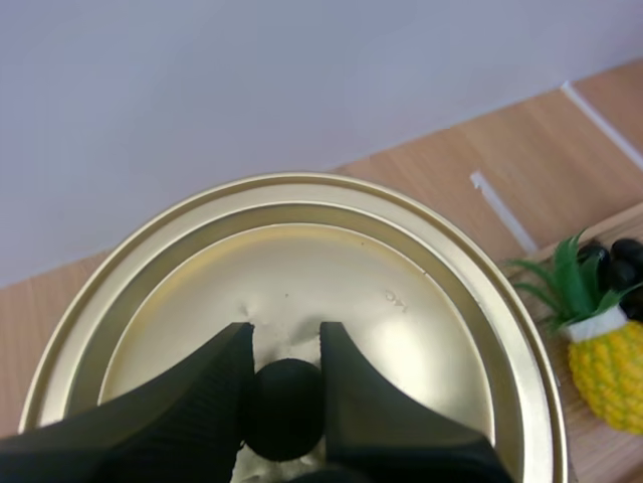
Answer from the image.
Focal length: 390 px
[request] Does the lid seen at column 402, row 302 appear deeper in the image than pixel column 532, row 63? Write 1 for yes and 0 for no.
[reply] 0
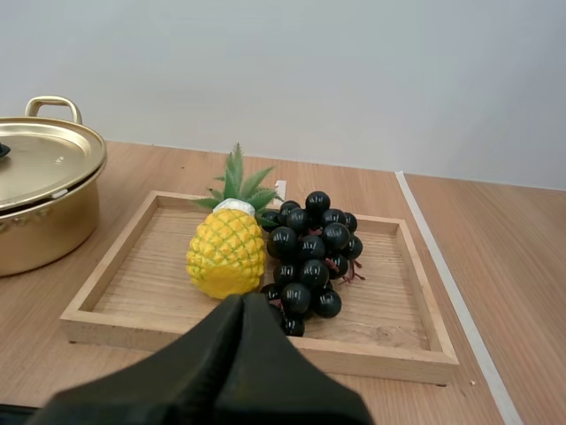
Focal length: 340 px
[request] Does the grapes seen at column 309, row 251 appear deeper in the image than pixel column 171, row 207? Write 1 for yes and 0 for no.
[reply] 0
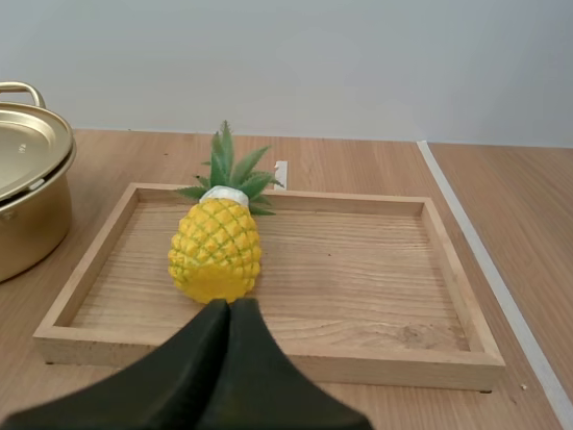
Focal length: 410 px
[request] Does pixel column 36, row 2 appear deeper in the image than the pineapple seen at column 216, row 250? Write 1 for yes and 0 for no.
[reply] 1
